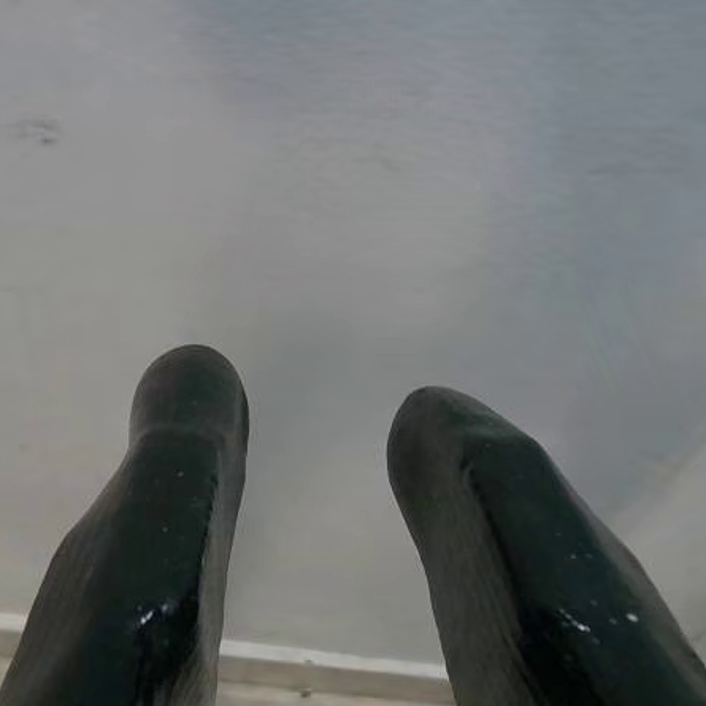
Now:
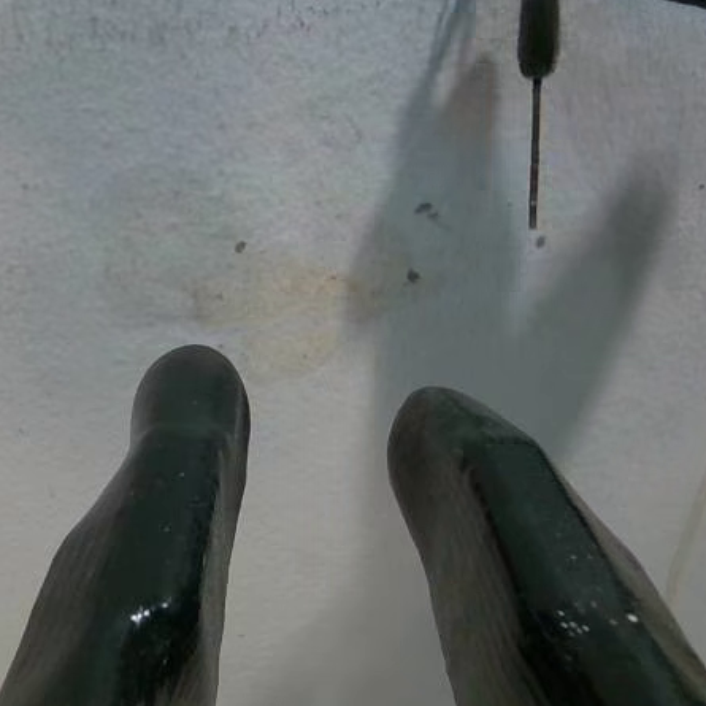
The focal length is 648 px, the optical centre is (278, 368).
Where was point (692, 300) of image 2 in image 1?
out of view
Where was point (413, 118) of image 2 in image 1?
out of view
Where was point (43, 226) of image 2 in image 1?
out of view
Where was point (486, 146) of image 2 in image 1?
out of view
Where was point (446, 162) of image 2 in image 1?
out of view
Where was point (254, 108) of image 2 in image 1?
out of view
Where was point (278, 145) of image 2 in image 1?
out of view
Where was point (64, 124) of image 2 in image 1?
out of view
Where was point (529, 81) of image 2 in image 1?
out of view
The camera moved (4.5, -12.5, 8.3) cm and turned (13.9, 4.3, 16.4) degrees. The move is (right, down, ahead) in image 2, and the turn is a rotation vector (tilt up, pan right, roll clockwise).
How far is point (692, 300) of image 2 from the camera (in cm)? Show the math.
Match in image 1: out of view, so can't triangulate
Estimated depth ≈ 27.4 cm
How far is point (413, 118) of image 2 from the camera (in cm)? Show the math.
Match in image 1: out of view, so can't triangulate
Estimated depth ≈ 22.3 cm
